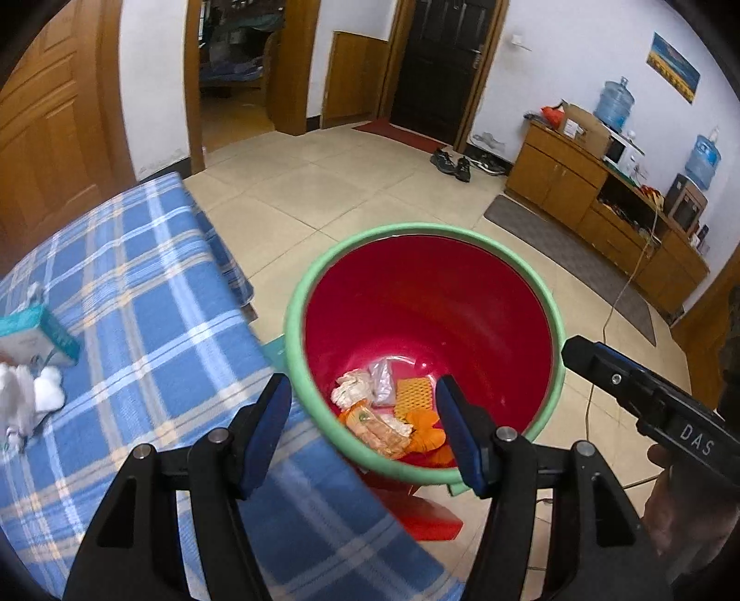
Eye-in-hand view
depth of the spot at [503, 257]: 265 mm.
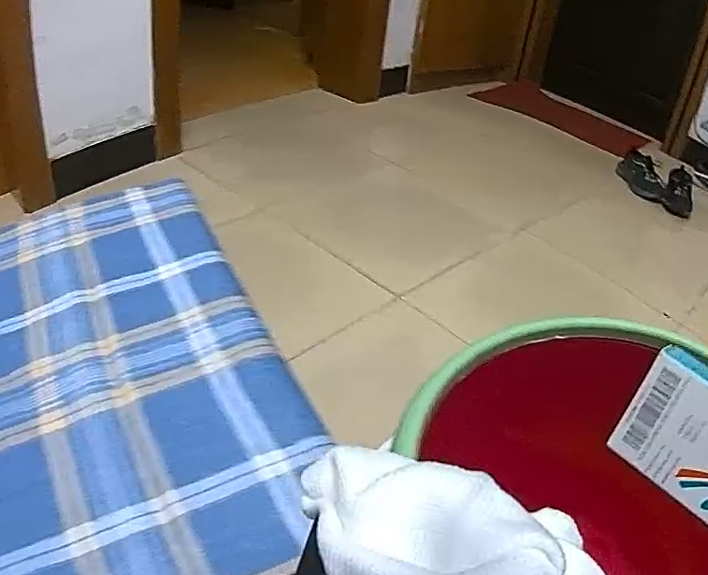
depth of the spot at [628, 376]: 349 mm.
